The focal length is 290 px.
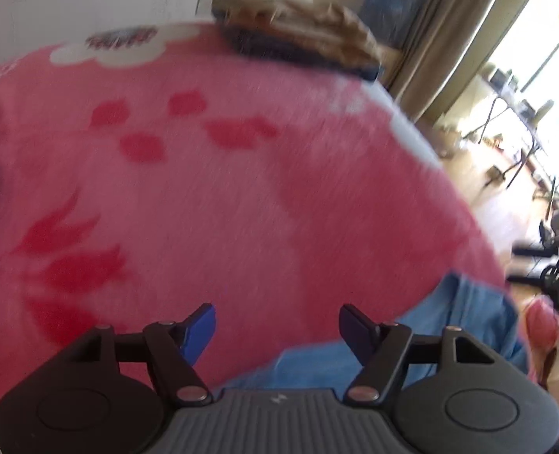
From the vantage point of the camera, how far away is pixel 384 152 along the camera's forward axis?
12.45 inches

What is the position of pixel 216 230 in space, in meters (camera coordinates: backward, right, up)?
(-0.215, -0.047, -0.002)

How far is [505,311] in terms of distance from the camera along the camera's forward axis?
224 mm

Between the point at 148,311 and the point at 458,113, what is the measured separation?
1.892 m

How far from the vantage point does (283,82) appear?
343 millimetres

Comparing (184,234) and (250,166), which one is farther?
(250,166)

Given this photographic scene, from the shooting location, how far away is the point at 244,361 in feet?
0.561

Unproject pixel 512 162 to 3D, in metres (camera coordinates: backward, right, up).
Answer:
(-1.796, 1.928, 0.567)

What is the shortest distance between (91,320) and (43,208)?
107 millimetres

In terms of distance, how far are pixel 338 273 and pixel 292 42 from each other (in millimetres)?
322

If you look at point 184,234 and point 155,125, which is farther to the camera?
point 155,125

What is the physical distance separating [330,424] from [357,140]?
310 millimetres

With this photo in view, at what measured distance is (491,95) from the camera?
127.2 centimetres

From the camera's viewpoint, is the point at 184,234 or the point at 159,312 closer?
the point at 159,312

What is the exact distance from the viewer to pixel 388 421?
5.0 centimetres

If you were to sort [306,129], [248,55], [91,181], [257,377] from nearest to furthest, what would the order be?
[257,377] < [91,181] < [306,129] < [248,55]

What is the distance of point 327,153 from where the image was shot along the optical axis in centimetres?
28.9

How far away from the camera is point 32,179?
7.38 inches

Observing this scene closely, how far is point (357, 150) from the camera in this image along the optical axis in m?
0.305

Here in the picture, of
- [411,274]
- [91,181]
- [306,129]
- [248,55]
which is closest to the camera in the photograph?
[91,181]

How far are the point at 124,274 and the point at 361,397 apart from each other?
0.174 metres

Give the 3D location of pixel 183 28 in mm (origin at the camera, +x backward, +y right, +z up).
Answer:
(-382, -157, 333)

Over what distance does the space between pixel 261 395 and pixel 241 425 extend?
10 millimetres
